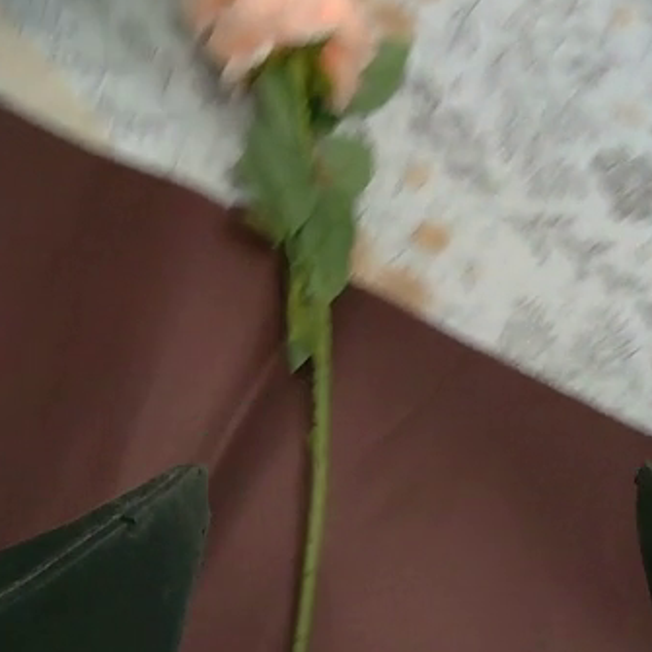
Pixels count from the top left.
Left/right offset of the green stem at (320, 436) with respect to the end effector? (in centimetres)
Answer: Best guess: 4.8 cm left.
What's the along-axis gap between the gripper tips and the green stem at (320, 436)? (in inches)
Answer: The green stem at (320, 436) is 4.8 in ahead.
